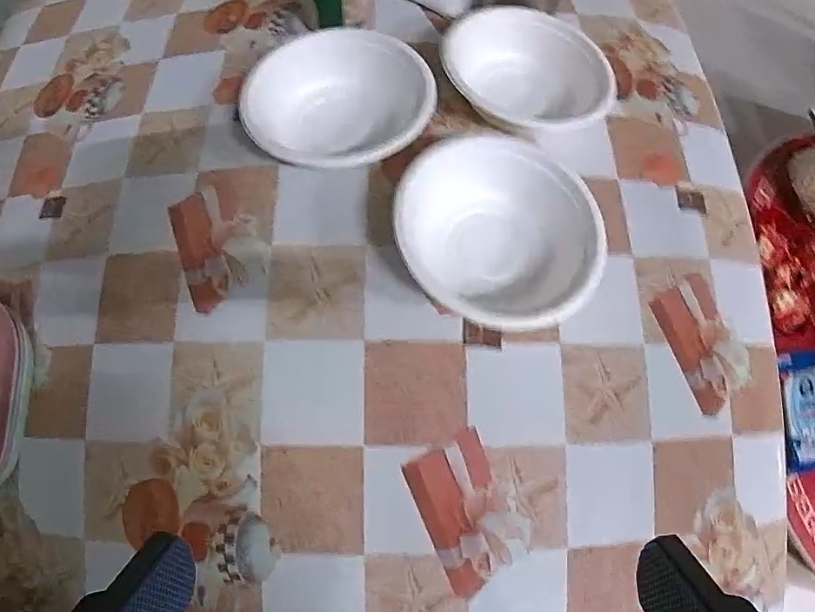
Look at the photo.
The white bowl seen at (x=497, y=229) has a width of 0.129 m.
